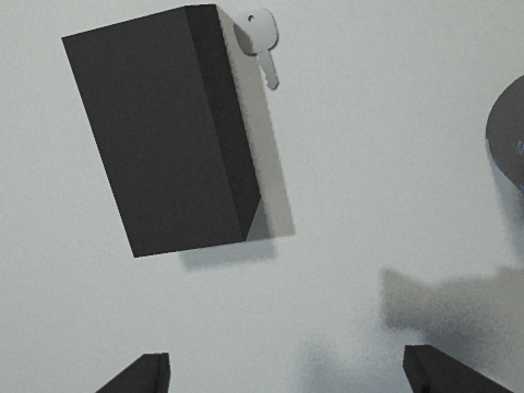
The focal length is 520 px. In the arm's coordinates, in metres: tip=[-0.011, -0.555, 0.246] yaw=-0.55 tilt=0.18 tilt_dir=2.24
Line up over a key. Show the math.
Key: at (258, 38)
Spot straight below the gripper: (313, 144)
Gap right in the picture ≈ -0.035 m
Gap up in the picture ≈ 0.067 m
Picture right, in the arm's axes = (cos(yaw), sin(yaw)) = (cos(-0.55), sin(-0.55)) = (0.853, -0.523)
Picture up, in the arm's axes = (-sin(yaw), cos(yaw)) = (0.523, 0.853)
Move = gap right × picture right + gap up × picture up = -0.035 × (0.853, -0.523) + 0.067 × (0.523, 0.853) = (0.005, 0.075) m
Goal = tip + move = (-0.011, -0.555) + (0.005, 0.075) = (-0.006, -0.480) m
Distance to move = √(0.005² + 0.075²) = 0.075 m
Lined up already (within 0.02 m)? 0.075 ≥ 0.02, so no
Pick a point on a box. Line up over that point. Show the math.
Box: at (168, 129)
Spot straight below the gripper: (313, 144)
Gap right in the picture ≈ -0.074 m
Gap up in the picture ≈ 0.026 m
Picture right, in the arm's axes = (cos(yaw), sin(yaw)) = (cos(-0.55), sin(-0.55)) = (0.853, -0.523)
Picture up, in the arm's axes = (-sin(yaw), cos(yaw)) = (0.523, 0.853)
Move = gap right × picture right + gap up × picture up = -0.074 × (0.853, -0.523) + 0.026 × (0.523, 0.853) = (-0.050, 0.061) m
Goal = tip + move = (-0.011, -0.555) + (-0.050, 0.061) = (-0.061, -0.494) m
Distance to move = √((-0.050)² + 0.061²) = 0.079 m
Lined up already (within 0.02 m)? 0.079 ≥ 0.02, so no
